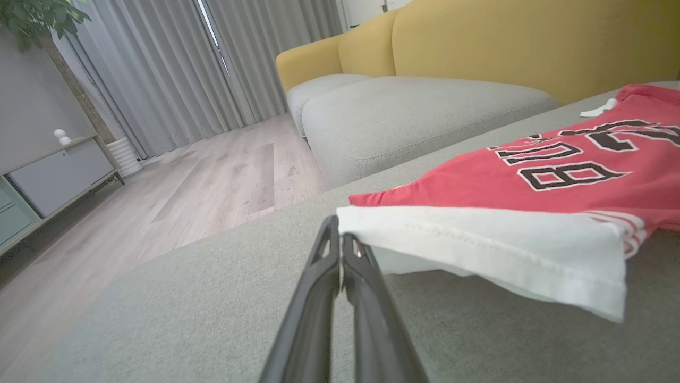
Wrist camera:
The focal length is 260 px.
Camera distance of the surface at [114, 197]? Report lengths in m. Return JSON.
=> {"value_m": 2.097}
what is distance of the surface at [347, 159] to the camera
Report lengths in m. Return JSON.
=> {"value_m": 0.599}
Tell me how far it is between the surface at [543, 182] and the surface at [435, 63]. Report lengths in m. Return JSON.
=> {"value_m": 1.096}
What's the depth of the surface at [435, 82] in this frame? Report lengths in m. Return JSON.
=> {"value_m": 0.898}
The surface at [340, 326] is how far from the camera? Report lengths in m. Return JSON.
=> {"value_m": 0.177}
